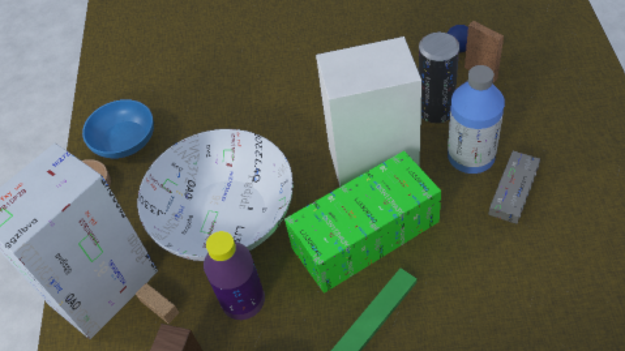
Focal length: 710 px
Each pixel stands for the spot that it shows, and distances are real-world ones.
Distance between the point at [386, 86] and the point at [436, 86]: 154 mm
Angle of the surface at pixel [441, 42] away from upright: 90°
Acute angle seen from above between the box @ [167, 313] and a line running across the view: 40°
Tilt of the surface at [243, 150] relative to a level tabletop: 54°
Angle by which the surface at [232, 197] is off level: 0°
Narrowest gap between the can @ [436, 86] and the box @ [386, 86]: 33 mm
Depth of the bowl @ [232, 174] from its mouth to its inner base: 58 mm
